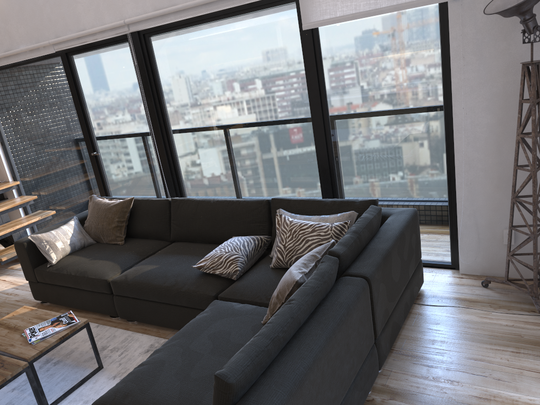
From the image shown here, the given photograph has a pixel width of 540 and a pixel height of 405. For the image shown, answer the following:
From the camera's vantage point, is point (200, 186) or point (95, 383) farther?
point (200, 186)

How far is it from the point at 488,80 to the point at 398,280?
1.31m

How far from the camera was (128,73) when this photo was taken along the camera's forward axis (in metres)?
4.30

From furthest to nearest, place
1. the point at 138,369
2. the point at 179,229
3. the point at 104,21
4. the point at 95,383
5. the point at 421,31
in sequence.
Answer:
the point at 104,21 → the point at 179,229 → the point at 421,31 → the point at 95,383 → the point at 138,369

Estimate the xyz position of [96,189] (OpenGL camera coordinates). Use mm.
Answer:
(-1883, 224, -5084)

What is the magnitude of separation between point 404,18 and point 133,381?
8.64 ft

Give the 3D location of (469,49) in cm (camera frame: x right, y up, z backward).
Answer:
(119, 96, -279)

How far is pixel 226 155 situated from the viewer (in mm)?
4072

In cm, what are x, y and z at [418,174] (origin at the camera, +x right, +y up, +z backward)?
(105, 25, -329)

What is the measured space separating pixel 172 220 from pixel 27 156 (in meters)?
2.76

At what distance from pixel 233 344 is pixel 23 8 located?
4.15m

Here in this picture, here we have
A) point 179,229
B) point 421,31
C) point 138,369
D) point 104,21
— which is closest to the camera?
point 138,369

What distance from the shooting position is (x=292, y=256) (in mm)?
2840

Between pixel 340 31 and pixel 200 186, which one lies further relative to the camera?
pixel 200 186

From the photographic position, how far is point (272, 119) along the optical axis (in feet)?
12.2

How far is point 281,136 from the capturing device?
373 centimetres

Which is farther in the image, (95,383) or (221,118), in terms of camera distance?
(221,118)

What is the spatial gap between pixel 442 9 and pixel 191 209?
7.35 ft

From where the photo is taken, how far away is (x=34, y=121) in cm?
521

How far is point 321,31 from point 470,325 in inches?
84.9

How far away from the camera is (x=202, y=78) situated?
3.92 metres

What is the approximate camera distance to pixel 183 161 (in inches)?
171

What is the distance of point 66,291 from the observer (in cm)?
367
